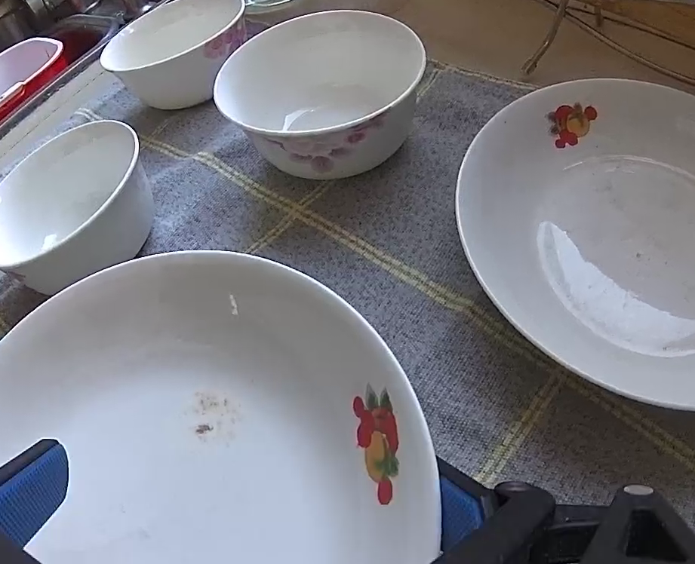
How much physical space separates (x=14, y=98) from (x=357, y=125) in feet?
1.408

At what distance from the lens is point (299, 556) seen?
0.129m

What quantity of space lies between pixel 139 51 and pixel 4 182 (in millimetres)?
156

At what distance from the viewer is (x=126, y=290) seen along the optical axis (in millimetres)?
165

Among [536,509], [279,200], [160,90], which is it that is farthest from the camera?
[160,90]

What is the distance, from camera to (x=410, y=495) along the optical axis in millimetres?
114

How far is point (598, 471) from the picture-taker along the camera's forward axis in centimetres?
18.1

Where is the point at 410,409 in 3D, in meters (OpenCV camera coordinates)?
(0.014, 0.028, 0.121)

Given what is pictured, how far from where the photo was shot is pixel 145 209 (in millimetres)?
281

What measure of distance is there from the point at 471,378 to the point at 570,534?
131 mm

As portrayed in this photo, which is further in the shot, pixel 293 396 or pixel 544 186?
pixel 544 186

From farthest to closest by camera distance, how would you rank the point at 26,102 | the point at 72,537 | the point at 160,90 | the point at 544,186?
the point at 26,102 > the point at 160,90 > the point at 544,186 > the point at 72,537

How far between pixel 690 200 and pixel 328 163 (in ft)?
0.600

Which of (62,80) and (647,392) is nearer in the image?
(647,392)

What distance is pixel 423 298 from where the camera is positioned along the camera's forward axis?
0.242m

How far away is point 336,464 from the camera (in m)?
0.141

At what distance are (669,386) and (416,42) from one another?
7.86 inches

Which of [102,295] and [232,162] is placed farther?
[232,162]

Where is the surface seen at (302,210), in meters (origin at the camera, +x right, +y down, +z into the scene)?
(-0.022, -0.037, 0.288)

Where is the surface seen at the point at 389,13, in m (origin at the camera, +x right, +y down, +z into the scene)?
(0.041, -0.213, 0.411)

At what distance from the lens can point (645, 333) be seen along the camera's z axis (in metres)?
0.205

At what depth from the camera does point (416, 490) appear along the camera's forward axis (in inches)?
4.43

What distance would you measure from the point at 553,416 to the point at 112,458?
156mm
